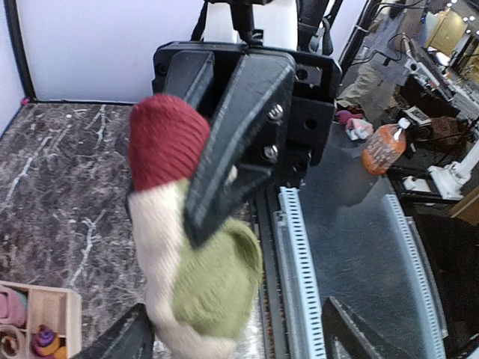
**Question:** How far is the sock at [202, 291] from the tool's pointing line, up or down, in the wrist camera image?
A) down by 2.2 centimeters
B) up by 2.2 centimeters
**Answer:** B) up by 2.2 centimeters

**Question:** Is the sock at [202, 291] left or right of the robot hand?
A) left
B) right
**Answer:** A) left

